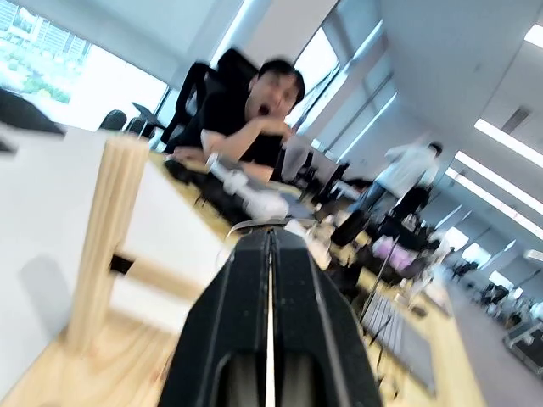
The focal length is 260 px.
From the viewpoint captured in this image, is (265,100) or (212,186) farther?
(265,100)

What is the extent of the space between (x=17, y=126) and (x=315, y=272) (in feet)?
2.14

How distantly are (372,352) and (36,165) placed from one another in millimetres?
752

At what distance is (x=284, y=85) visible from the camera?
0.93m

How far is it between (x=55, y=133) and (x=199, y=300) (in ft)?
2.15

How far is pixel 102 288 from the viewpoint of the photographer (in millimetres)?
226

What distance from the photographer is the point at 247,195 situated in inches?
28.10

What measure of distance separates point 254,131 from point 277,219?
0.39 metres

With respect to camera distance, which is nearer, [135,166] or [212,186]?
[135,166]

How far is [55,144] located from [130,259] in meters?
0.44

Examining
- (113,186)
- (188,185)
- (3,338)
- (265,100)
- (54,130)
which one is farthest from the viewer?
(265,100)

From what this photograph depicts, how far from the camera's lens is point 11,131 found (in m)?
0.45

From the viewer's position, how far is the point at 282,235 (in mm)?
86

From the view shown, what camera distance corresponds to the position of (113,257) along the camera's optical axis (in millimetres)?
218

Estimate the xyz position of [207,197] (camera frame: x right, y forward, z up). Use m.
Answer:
(-0.176, 0.707, 0.057)

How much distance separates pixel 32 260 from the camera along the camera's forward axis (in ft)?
1.01

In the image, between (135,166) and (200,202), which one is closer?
(135,166)

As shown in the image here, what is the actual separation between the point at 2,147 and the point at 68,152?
0.10m

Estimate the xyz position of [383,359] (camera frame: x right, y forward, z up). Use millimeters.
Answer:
(257, 596, -324)

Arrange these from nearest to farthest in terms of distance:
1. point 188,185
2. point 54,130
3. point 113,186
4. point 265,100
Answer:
point 113,186 < point 54,130 < point 188,185 < point 265,100

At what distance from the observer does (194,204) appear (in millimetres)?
653

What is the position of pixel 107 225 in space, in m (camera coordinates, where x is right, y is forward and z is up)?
(-0.125, 0.196, -0.005)

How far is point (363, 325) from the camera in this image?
662mm
